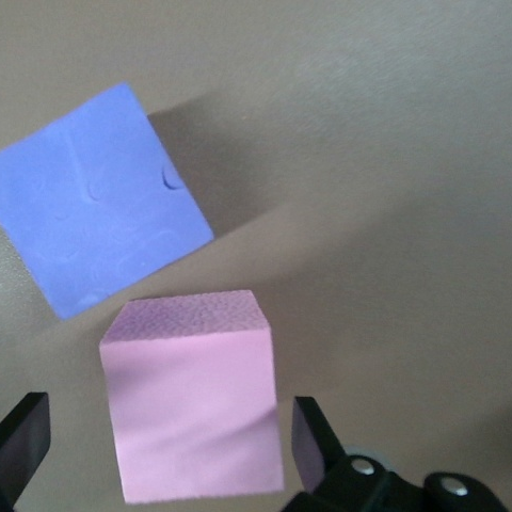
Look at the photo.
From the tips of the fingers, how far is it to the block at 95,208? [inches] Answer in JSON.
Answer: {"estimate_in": 3.5}
